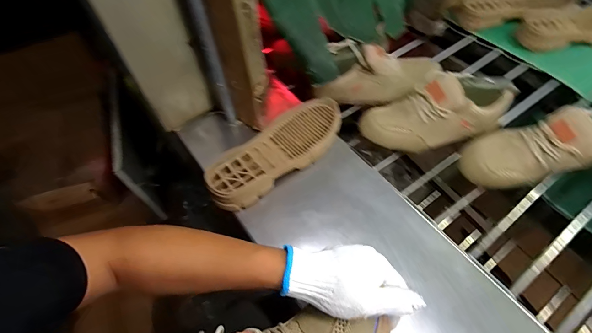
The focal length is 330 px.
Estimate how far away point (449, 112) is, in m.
0.553
